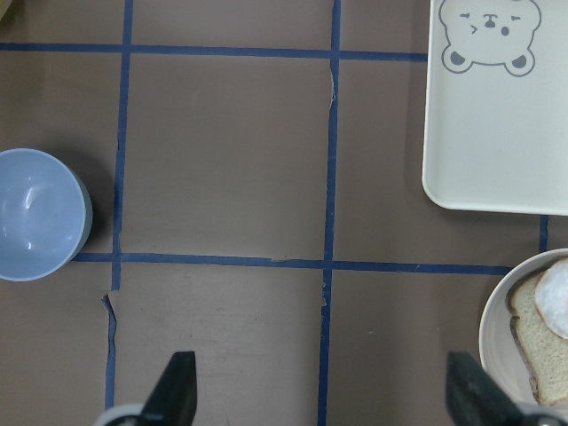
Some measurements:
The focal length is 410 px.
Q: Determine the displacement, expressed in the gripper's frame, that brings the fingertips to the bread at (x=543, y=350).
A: right 26.6 cm, then down 11.9 cm, then forward 27.1 cm
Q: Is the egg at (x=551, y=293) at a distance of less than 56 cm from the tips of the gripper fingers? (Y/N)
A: Y
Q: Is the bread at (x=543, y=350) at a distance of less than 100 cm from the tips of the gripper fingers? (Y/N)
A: Y
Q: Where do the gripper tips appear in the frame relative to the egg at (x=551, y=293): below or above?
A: below
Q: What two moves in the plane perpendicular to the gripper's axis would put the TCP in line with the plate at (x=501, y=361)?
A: right 22.6 cm, then down 13.6 cm
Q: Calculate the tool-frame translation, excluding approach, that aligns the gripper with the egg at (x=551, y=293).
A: right 27.1 cm, then down 5.6 cm
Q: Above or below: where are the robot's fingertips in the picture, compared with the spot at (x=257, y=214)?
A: below
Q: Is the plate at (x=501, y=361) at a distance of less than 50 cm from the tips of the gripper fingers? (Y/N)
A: Y
